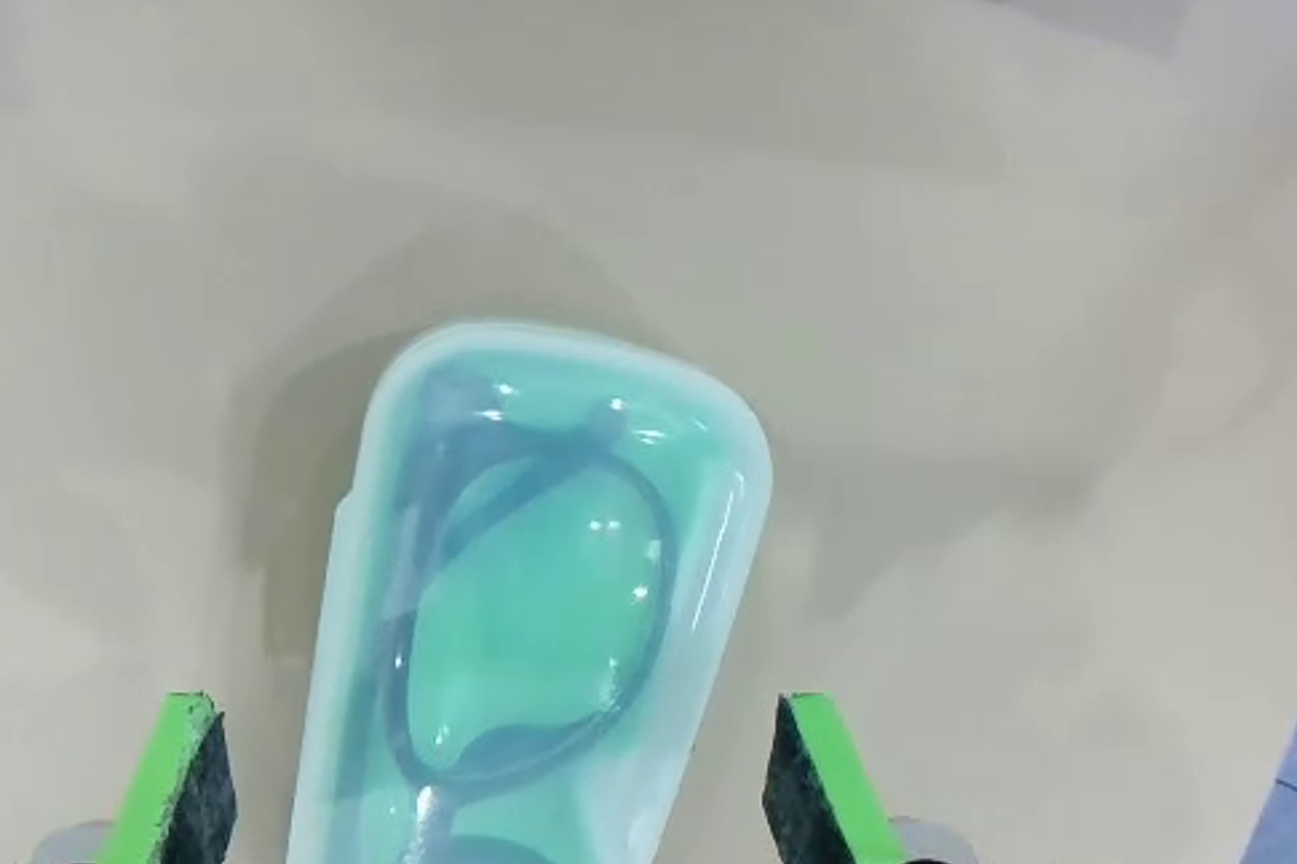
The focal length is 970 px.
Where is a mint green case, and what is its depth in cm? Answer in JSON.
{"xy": [552, 509], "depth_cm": 16.4}
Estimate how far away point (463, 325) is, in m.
0.156
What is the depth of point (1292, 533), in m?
0.197
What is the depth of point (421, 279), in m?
0.153
